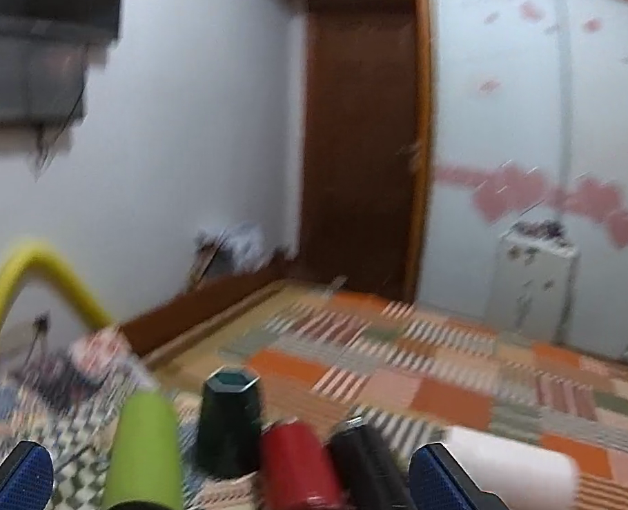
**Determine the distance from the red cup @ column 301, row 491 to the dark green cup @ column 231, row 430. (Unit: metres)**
Approximately 0.10 metres

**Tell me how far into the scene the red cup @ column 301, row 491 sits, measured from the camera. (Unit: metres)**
Approximately 0.28 metres

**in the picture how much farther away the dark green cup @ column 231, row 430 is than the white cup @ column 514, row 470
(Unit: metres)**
Approximately 0.07 metres

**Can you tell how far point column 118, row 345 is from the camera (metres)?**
Approximately 0.80 metres

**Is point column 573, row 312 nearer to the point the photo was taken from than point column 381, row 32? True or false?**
True

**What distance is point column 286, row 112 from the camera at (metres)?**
Approximately 2.91 metres

